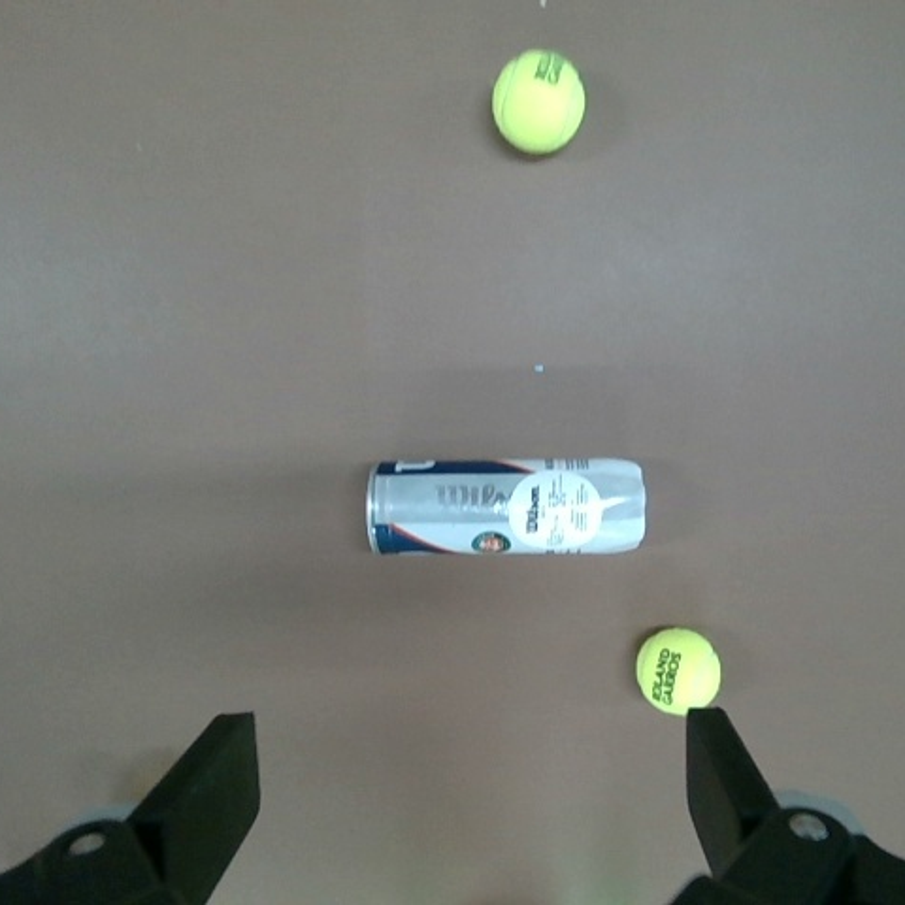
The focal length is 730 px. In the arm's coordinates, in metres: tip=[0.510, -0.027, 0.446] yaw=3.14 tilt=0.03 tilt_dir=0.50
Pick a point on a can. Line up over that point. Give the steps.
Can: at (498, 504)
Where the gripper would land: (517, 463)
Offset right in the picture ~ -0.013 m
Offset up in the picture ~ -0.028 m
Picture right, in the arm's axes = (cos(yaw), sin(yaw)) = (cos(3.14), sin(3.14)) = (-1.000, 0.002)
Picture up, in the arm's axes = (-sin(yaw), cos(yaw)) = (-0.002, -1.000)
Move = offset right * picture right + offset up * picture up = -0.013 * (-1.000, 0.002) + (-0.028) * (-0.002, -1.000) = (0.013, 0.028) m
Target = tip + move = (0.510, -0.027) + (0.013, 0.028) = (0.523, 0.001) m
Length of the move = sqrt(0.013**2 + 0.028**2) = 0.031 m
Lined up already (within 0.02 m)? 0.031 >= 0.02, so no
